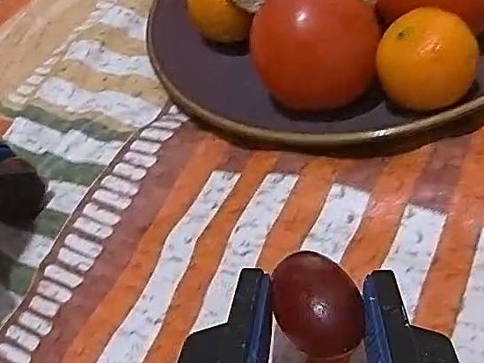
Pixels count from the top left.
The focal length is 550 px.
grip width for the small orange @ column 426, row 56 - 0.03 m
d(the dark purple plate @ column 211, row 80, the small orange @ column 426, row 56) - 0.09 m
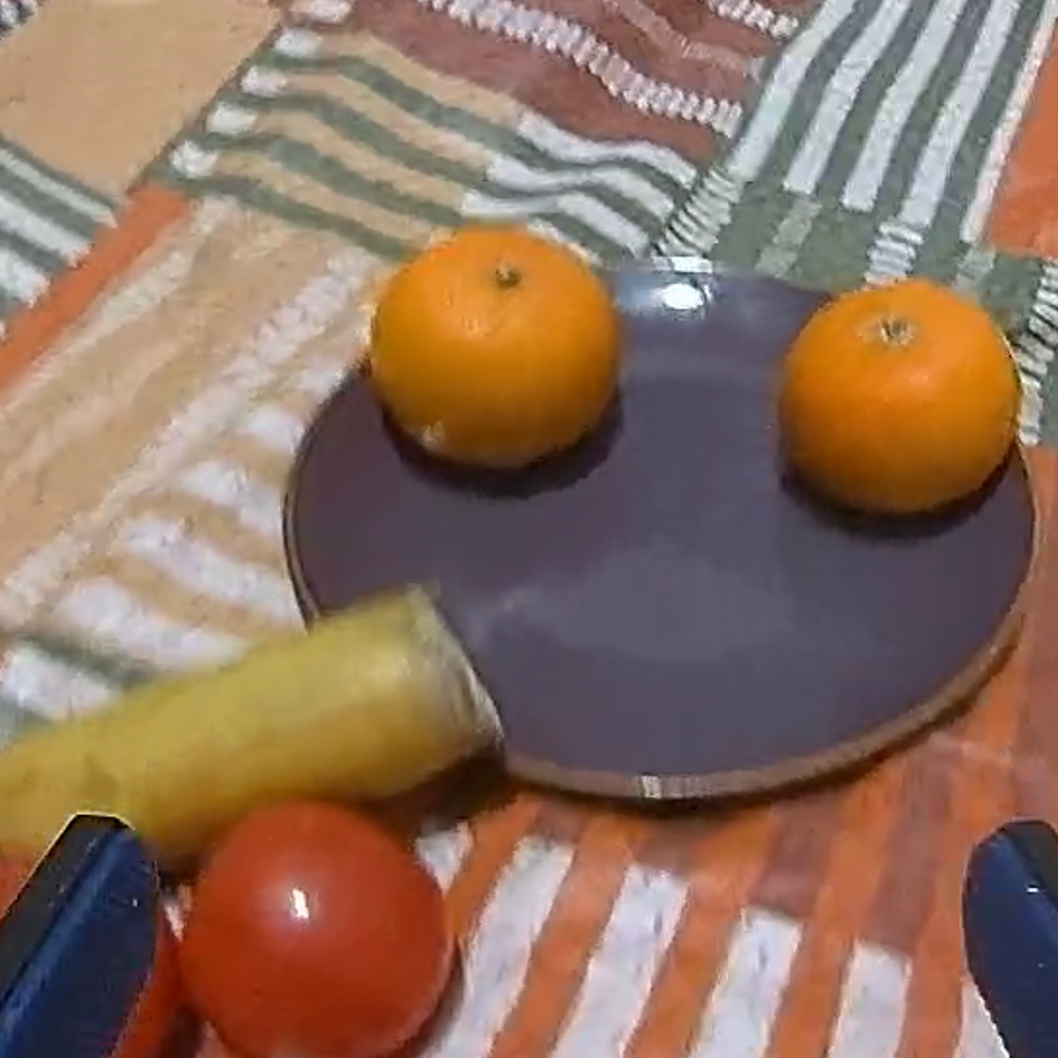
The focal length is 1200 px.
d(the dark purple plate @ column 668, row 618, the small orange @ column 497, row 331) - 0.08 m
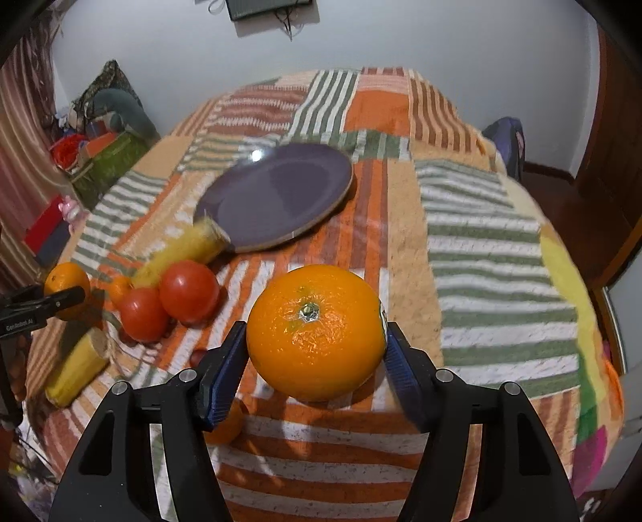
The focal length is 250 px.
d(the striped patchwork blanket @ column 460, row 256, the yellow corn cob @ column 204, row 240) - 0.21 m
